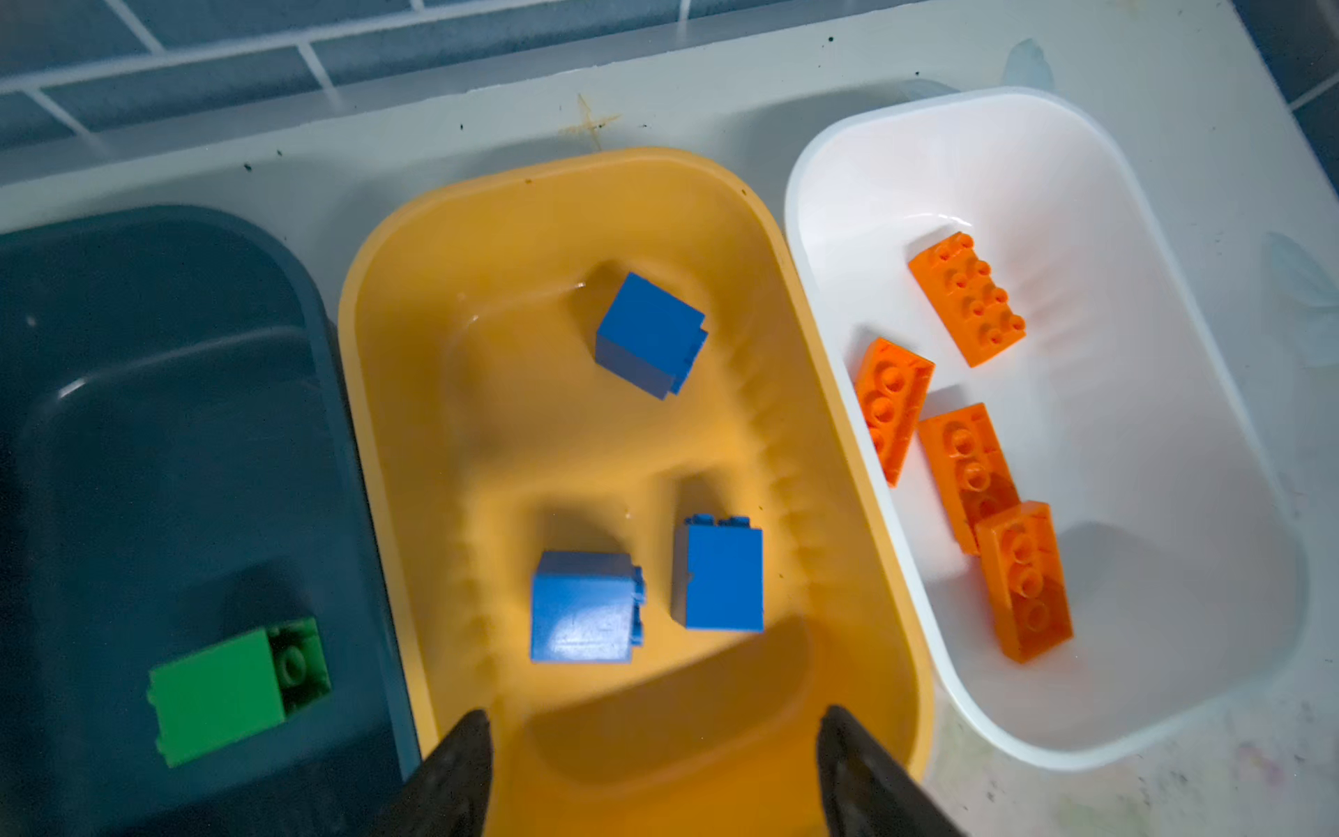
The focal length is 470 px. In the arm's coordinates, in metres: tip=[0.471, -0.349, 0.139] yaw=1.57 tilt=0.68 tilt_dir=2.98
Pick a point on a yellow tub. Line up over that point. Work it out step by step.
Yellow tub: pixel (405, 405)
Going straight down, the gripper lands at: (620, 646)
Gap right in the picture: about -0.085 m
Gap up in the picture: about 0.085 m
Picture right, in the arm's axes = (cos(yaw), sin(yaw)) = (cos(1.57), sin(1.57)) = (0.001, 1.000)
Picture up, in the arm's axes = (-sin(yaw), cos(yaw)) = (-1.000, 0.001)
Move = gap right * picture right + gap up * picture up = -0.085 * (0.001, 1.000) + 0.085 * (-1.000, 0.001) = (-0.085, -0.085) m
Goal = tip + move = (0.471, -0.349) + (-0.085, -0.085) = (0.386, -0.434) m
Distance to move = sqrt((-0.085)^2 + (-0.085)^2) = 0.120 m
Lined up before the move (within 0.02 m)? 0.120 >= 0.02, so no
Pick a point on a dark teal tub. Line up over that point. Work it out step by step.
Dark teal tub: pixel (145, 290)
Going straight down, the gripper lands at: (620, 646)
Gap right in the picture: about -0.183 m
Gap up in the picture: about 0.127 m
Picture right, in the arm's axes = (cos(yaw), sin(yaw)) = (cos(1.57), sin(1.57)) = (0.001, 1.000)
Picture up, in the arm's axes = (-sin(yaw), cos(yaw)) = (-1.000, 0.001)
Move = gap right * picture right + gap up * picture up = -0.183 * (0.001, 1.000) + 0.127 * (-1.000, 0.001) = (-0.127, -0.183) m
Goal = tip + move = (0.471, -0.349) + (-0.127, -0.183) = (0.344, -0.532) m
Distance to move = sqrt((-0.127)^2 + (-0.183)^2) = 0.223 m
Lined up before the move (within 0.02 m)? 0.223 >= 0.02, so no
